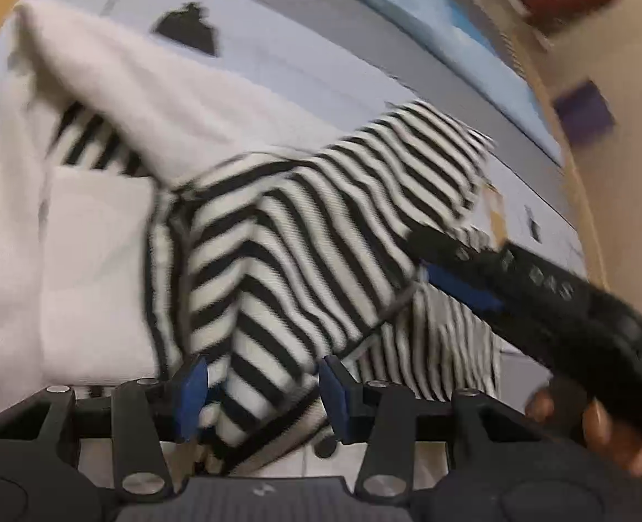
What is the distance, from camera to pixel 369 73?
0.43m

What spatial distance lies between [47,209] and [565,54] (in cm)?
165.4

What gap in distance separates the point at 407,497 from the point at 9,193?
21.3 centimetres

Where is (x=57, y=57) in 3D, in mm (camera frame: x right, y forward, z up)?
(-141, 172, 115)

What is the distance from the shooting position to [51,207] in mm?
174

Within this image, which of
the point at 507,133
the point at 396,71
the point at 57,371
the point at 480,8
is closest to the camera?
the point at 57,371

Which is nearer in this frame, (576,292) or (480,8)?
(576,292)

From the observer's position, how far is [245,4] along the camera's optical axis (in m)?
0.34

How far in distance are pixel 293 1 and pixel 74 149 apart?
0.33m

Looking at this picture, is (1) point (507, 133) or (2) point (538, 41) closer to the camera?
(1) point (507, 133)

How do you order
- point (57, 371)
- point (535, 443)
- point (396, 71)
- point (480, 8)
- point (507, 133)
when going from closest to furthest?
point (535, 443), point (57, 371), point (396, 71), point (507, 133), point (480, 8)

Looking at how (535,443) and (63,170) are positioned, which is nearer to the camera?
(535,443)

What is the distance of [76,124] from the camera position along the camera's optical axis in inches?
7.43

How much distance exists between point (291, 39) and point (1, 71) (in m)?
0.27

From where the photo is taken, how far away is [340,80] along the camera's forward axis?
1.273 ft

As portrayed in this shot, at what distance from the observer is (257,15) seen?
34.1 centimetres

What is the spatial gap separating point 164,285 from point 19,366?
0.08m

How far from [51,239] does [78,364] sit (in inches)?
2.52

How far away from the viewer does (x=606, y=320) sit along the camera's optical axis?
151 millimetres

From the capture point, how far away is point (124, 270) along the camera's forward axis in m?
0.19

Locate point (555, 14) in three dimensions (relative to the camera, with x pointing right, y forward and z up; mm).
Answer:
(858, 1076, 851)

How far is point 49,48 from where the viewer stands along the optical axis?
0.17 m

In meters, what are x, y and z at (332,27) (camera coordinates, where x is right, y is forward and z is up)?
(0.020, 0.420, 0.267)
